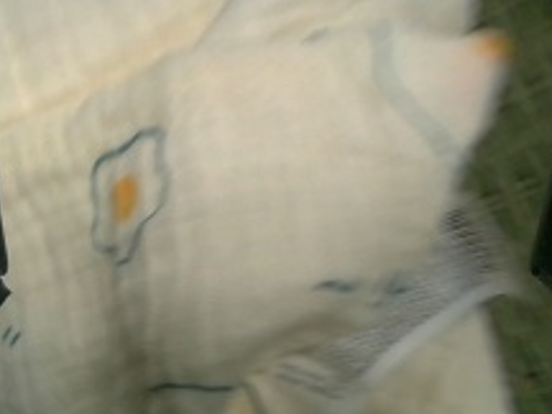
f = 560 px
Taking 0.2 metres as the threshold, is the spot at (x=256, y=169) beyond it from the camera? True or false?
false

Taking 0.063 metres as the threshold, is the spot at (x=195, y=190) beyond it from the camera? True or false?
true

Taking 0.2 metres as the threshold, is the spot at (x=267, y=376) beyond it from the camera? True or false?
false

